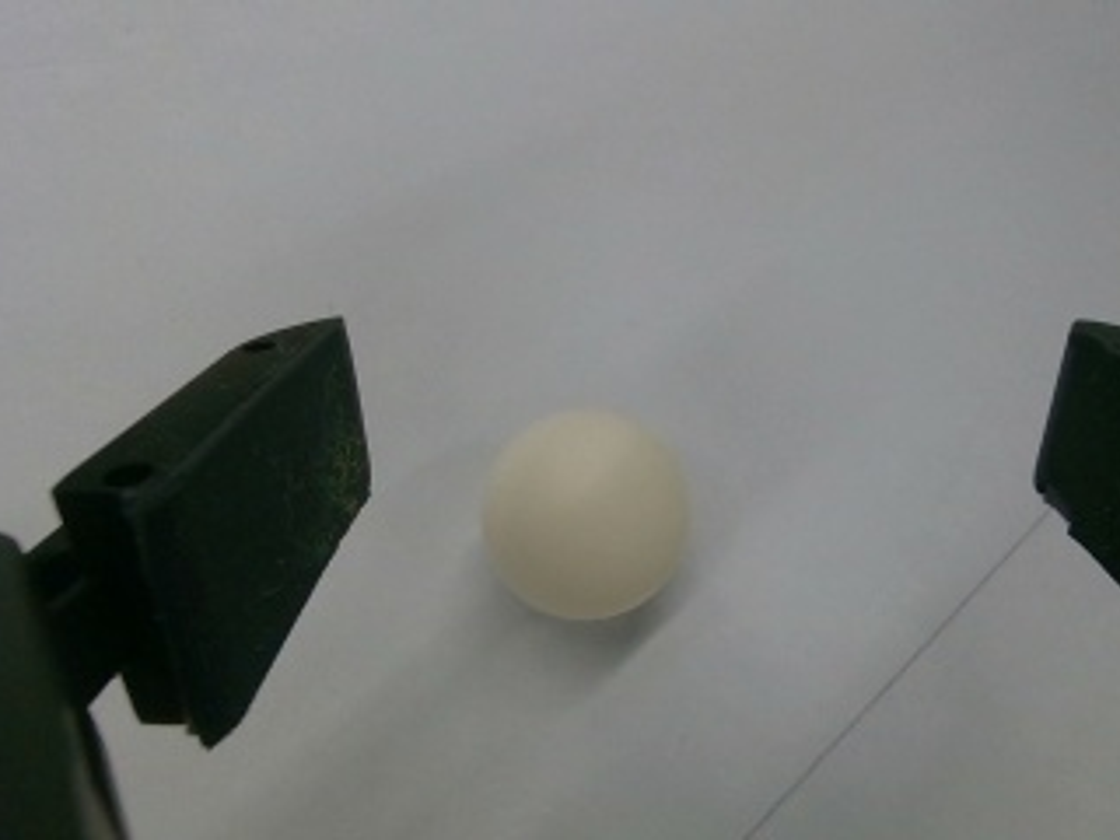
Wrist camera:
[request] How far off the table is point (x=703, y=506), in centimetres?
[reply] 0.0
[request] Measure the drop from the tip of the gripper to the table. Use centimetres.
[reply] 6.6
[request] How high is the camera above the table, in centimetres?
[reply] 15.9
